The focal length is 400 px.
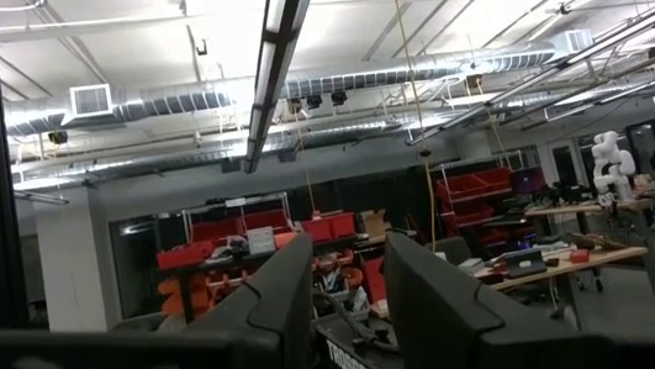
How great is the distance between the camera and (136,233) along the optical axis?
4.949 metres

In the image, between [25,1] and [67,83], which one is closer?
[25,1]

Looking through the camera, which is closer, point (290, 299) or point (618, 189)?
point (290, 299)

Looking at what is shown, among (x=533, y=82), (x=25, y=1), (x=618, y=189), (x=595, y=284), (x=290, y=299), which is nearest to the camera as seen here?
(x=290, y=299)

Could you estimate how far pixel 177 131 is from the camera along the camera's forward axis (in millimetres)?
4781

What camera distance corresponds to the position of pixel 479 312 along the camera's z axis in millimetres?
64

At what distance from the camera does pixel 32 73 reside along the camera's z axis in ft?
10.992

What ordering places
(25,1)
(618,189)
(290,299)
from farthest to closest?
1. (618,189)
2. (25,1)
3. (290,299)

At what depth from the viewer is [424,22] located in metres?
3.965

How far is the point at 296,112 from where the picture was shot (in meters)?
4.904

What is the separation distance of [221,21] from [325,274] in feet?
7.396

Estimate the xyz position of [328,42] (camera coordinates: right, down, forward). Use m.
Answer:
(0.007, -1.400, 3.917)

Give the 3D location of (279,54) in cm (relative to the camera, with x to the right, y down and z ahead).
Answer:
(-28.2, -75.1, 228.8)

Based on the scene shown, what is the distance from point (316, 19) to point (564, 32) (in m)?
3.054

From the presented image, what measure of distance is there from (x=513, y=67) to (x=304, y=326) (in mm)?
5219

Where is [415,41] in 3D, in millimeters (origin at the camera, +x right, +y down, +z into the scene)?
(932, -1535, 4295)

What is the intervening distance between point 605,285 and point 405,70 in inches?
116.58

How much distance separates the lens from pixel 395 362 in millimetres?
315

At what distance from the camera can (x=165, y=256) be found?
2530 mm

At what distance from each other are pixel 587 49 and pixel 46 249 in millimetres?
6894

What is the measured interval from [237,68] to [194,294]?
2454 mm

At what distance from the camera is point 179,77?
12.887 ft

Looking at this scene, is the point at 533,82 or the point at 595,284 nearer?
the point at 595,284
